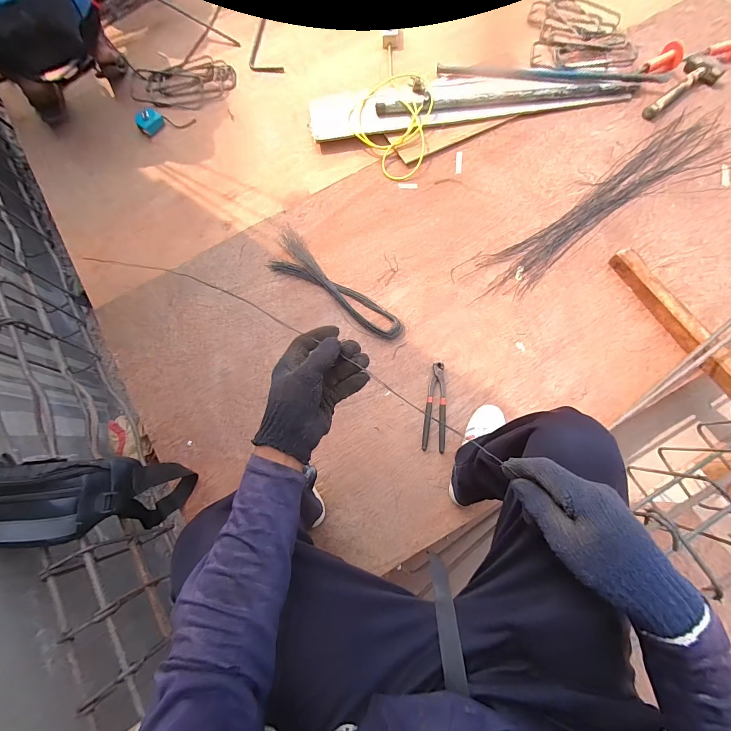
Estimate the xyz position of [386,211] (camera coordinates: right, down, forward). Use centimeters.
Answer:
(6.5, -48.1, 103.0)

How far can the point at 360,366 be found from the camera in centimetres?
39.1

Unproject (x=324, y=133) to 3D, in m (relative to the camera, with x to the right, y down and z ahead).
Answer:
(-0.138, -0.775, 1.104)

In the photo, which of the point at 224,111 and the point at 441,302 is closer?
the point at 441,302

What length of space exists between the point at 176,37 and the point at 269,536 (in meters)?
1.966

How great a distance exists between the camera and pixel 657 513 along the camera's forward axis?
540 millimetres

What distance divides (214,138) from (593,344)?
138.4 centimetres

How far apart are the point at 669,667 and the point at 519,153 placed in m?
1.275

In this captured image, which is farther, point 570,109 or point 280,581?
point 570,109

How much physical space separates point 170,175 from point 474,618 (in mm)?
1430

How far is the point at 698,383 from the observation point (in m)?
1.005

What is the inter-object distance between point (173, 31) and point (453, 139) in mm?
1291

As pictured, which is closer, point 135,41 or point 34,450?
point 34,450

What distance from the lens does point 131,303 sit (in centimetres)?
95.7

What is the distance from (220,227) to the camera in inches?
40.84

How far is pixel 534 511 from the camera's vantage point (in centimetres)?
31.8

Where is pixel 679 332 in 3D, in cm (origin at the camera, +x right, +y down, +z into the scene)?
(80.8, -8.4, 84.9)

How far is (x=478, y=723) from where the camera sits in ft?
1.067

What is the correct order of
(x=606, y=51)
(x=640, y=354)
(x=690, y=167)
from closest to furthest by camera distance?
1. (x=640, y=354)
2. (x=690, y=167)
3. (x=606, y=51)

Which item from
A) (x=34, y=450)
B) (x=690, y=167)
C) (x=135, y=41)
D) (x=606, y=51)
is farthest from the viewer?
(x=135, y=41)

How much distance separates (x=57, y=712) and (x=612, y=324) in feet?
4.496

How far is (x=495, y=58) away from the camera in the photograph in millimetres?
1224

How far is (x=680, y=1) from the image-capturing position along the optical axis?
1.346m
